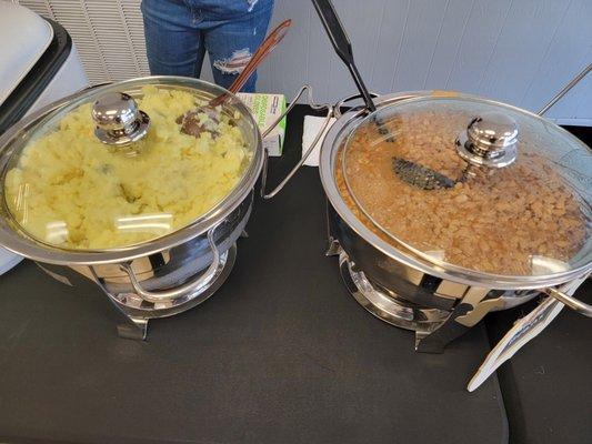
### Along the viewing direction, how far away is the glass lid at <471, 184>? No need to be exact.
702 mm

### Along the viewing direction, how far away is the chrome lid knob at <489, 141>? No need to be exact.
695 mm

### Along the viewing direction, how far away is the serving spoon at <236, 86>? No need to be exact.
801 mm

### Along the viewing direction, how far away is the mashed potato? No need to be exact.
706 mm

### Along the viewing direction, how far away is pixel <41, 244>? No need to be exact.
657 mm

